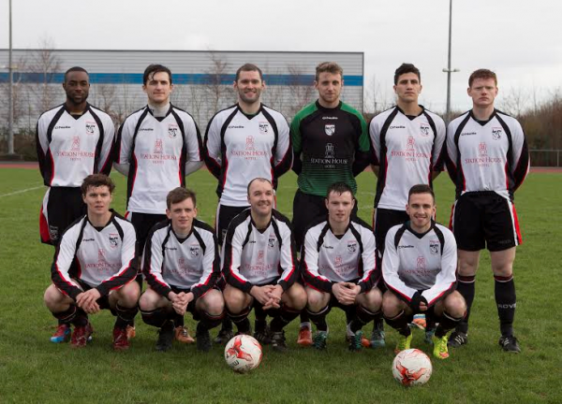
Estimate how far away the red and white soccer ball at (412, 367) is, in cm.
366.4
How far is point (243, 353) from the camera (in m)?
3.871
